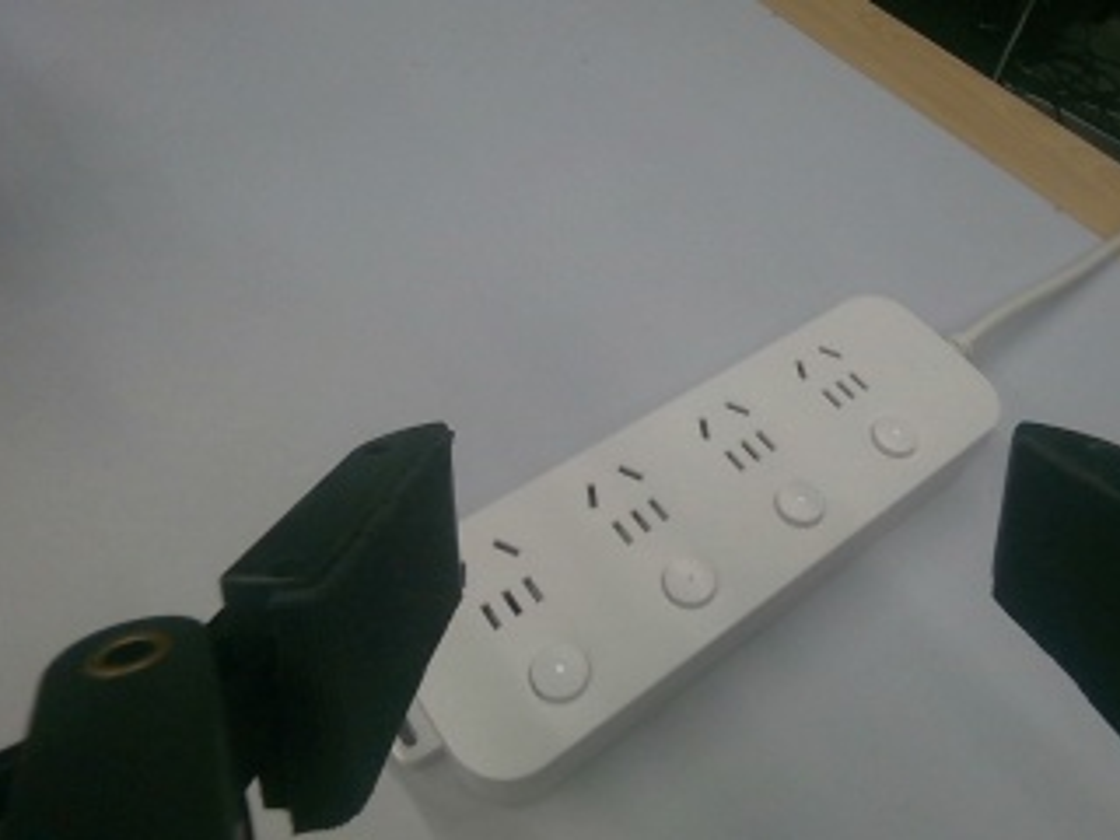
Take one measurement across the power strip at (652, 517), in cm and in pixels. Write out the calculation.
True size ~ 6.8 cm
Endpoints: (596, 445), (742, 634)
Apparent size = sqrt((742 - 596)**2 + (634 - 445)**2) = 239 px
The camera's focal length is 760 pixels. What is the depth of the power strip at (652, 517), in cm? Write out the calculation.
Distance = focal length * true size / apparent size = 760 * 6.8 / 239 = 21.6 cm
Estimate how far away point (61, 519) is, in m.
0.23
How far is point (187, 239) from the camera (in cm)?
30.2
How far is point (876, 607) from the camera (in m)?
0.24
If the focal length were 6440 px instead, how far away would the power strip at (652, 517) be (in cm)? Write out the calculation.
Distance = focal length * true size / apparent size = 6440 * 6.8 / 239 = 183.2 cm
